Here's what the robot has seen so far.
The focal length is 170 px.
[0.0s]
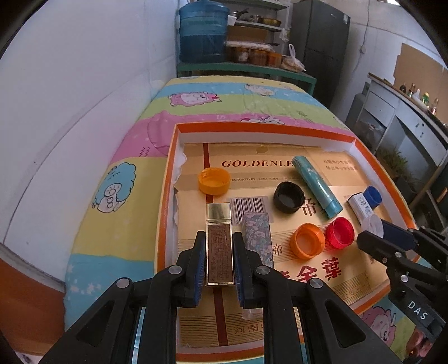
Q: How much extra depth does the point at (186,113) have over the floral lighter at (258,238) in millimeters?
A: 177 mm
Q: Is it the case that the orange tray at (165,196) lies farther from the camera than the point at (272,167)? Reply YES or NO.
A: NO
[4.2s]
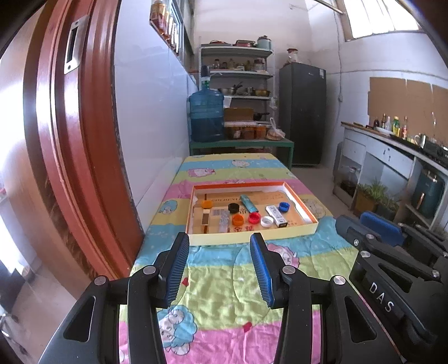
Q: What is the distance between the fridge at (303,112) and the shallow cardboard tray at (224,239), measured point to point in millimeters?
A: 2262 mm
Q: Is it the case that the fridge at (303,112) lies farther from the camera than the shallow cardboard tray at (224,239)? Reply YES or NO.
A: YES
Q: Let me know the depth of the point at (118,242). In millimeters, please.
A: 281 mm
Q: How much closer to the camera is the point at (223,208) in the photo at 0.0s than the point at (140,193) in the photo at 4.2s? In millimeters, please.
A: 252 mm
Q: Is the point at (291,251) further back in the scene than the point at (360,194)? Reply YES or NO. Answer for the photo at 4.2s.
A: NO
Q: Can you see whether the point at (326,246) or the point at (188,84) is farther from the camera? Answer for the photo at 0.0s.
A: The point at (188,84)
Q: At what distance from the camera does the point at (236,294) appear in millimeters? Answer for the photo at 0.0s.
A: 111 mm
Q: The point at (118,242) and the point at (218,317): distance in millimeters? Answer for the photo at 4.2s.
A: 225 mm
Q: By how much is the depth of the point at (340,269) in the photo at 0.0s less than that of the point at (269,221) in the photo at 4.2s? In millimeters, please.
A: 294 mm
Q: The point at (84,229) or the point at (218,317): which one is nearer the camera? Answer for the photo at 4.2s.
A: The point at (218,317)
